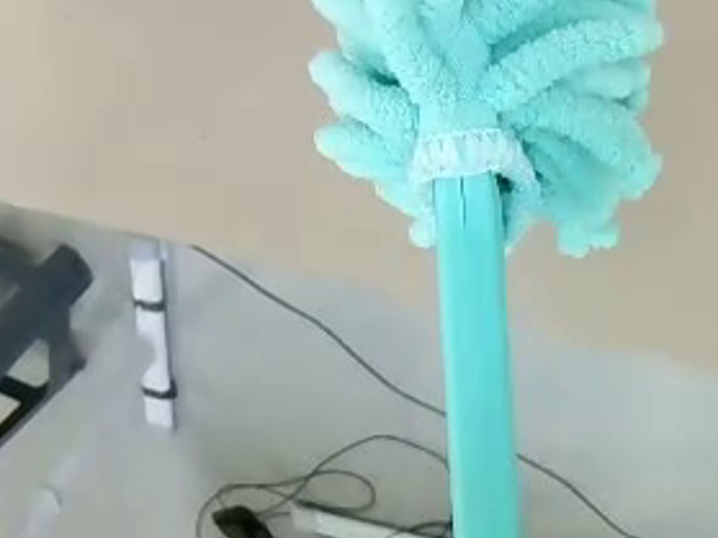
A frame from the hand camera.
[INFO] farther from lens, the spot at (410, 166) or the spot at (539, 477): The spot at (539, 477).
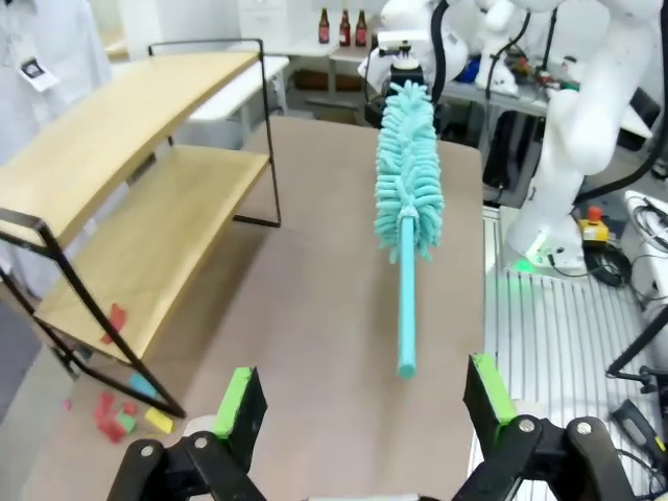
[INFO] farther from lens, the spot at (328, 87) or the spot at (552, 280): The spot at (328, 87).
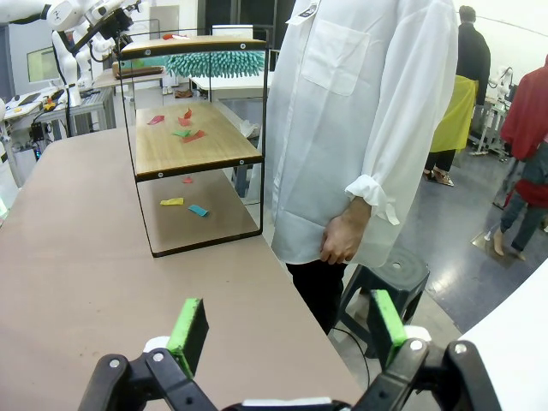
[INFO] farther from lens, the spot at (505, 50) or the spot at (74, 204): The spot at (505, 50).
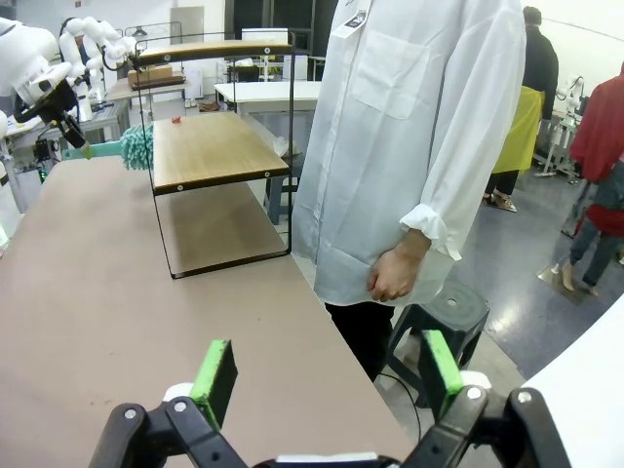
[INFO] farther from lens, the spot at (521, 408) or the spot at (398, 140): The spot at (398, 140).
